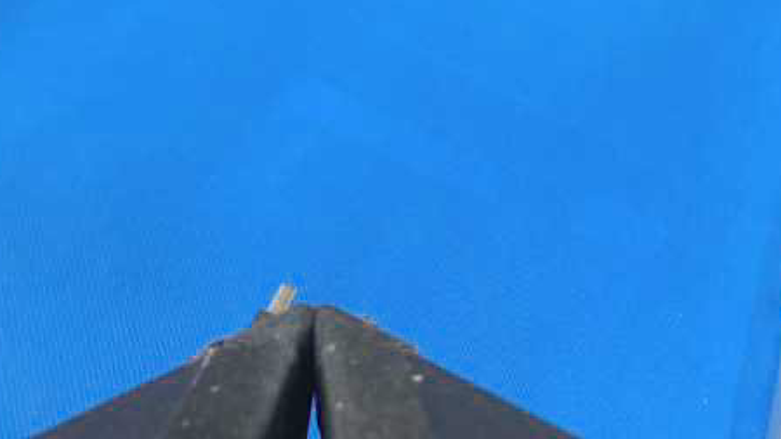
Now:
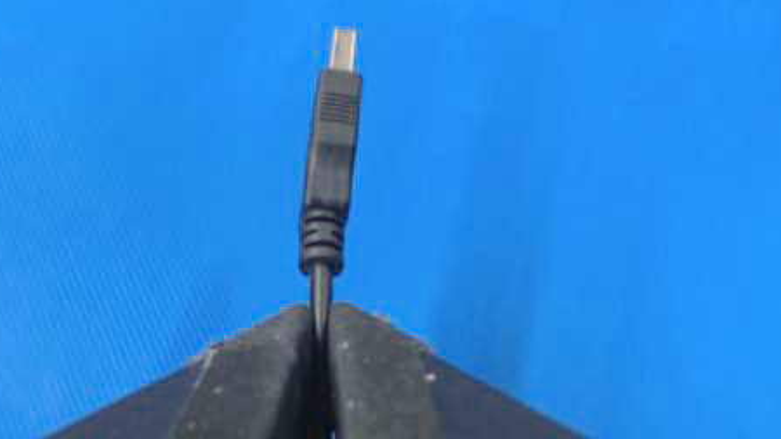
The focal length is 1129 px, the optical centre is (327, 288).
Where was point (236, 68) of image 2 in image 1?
[235, 188]
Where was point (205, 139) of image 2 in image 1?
[198, 237]
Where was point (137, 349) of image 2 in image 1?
[110, 388]
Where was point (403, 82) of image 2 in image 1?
[365, 228]
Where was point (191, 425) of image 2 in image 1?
on the gripper
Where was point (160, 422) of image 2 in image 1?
on the gripper
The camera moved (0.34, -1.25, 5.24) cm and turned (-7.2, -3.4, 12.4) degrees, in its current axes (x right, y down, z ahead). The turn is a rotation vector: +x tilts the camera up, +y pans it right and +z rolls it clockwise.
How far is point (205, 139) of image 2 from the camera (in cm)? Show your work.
Same point in image 1: (198, 237)
Lens distortion: small
Without the rotation = (198, 237) rotated by (7.2, 3.4, -12.4) degrees = (241, 117)
Shift in x = 241 - 205 = 36 px
Pixels from centre = 241 - 327 = -86 px
Depth = (focal length * move right - pixels from centre * move ahead) / shift = (1129 * 0.34 - (-86) * 5.24) / 36 = (383.86 - (-450.64)) / 36 = 834.5 / 36 = 23.2 cm
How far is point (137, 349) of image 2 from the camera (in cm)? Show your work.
Same point in image 1: (110, 388)
Lens distortion: small
Without the rotation = (110, 388) rotated by (7.2, 3.4, -12.4) degrees = (190, 283)
Shift in y = 283 - 349 = -66 px
Pixels from centre = 283 - 288 = -5 px
Depth = (focal length * move down - pixels from centre * move ahead) / shift = (1129 * (-1.25) - (-5) * 5.24) / (-66) = (-1411.25 - (-26.2)) / (-66) = -1385.05 / (-66) = 21.0 cm
